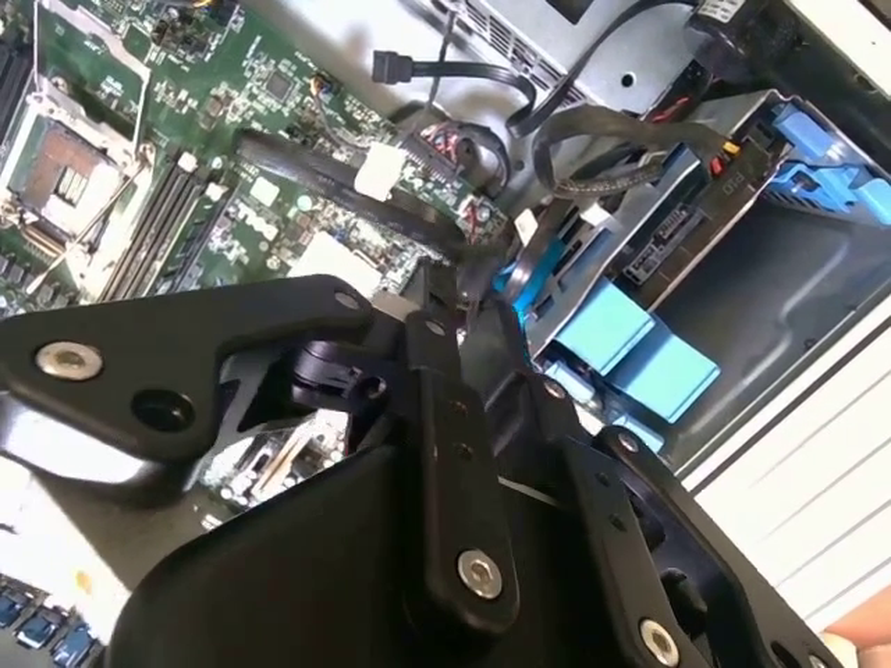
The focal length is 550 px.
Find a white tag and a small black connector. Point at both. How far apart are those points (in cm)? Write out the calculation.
White tag: at (379, 174), depth ≈ 19.2 cm
Small black connector: at (394, 68), depth ≈ 26.2 cm
Difference in the image plane ≈ 7.1 cm
Depth difference = 26.2 − 19.2 = 7.0 cm
Distance = √(difference in the image plane² + depth difference²) = √(7.1² + 7.0²) = 10.0 cm
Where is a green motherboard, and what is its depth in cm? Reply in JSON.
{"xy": [128, 201], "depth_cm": 32.0}
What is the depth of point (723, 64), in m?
0.18
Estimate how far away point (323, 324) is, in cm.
9.8
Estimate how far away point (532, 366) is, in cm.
12.8
